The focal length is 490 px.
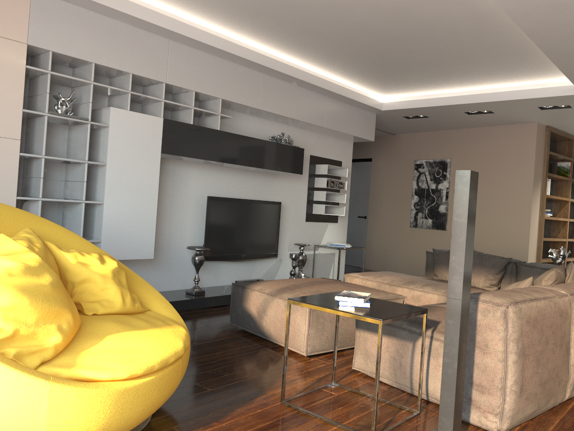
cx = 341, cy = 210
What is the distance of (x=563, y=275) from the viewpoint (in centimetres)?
348

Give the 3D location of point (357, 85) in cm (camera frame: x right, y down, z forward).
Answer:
(21, -162, 640)

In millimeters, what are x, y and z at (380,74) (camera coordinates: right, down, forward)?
(463, -1604, 5812)

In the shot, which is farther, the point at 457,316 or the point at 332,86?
the point at 332,86

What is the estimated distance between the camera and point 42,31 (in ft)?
12.0

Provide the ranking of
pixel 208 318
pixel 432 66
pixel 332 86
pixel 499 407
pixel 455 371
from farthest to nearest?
pixel 332 86 → pixel 432 66 → pixel 208 318 → pixel 499 407 → pixel 455 371

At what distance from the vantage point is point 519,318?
2450 millimetres

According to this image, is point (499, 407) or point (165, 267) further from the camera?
point (165, 267)

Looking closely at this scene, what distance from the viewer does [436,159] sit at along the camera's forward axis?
819 cm

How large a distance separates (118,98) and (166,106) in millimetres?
495

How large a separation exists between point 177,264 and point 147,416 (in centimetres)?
324

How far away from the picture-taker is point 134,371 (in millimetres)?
1917

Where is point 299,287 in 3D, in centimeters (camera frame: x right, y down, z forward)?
(-33, 60, 387)

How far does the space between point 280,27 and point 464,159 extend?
4234 mm

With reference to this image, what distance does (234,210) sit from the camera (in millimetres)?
5508

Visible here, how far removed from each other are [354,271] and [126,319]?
256 inches

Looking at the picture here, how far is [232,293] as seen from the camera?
13.6 feet

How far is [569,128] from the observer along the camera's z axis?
724cm

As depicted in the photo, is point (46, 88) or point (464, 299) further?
point (46, 88)

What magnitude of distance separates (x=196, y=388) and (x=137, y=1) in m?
3.19

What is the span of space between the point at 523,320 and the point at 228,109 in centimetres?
412

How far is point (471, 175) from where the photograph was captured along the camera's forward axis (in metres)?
2.20

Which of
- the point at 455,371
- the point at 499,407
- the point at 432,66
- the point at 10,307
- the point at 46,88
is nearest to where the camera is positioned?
the point at 10,307
